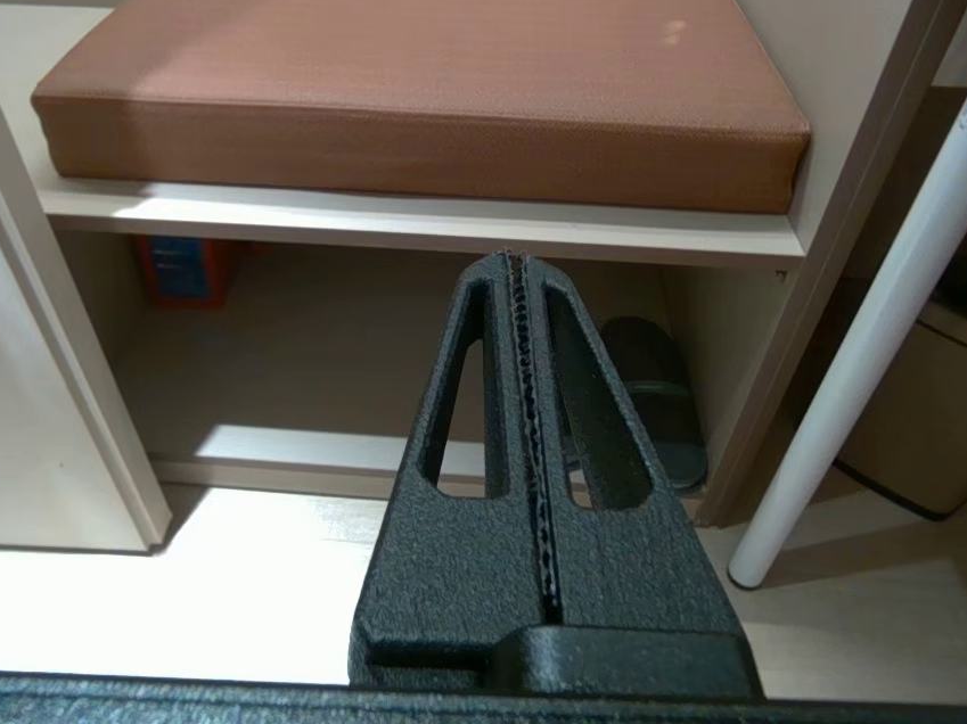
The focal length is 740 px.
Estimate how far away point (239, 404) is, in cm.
95.5
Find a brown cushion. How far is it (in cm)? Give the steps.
Position in the image: (437, 65)
Opposite edges: (68, 53), (790, 91)
Size in pixels = √((790 − 68)² + (91 − 53)²) = 723 px
True size ≈ 65.8 cm
Distance = focal length × true size / size in pixels = 740 × 65.8 / 723 = 67.3 cm
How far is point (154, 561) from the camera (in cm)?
84.9
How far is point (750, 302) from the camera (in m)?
0.738
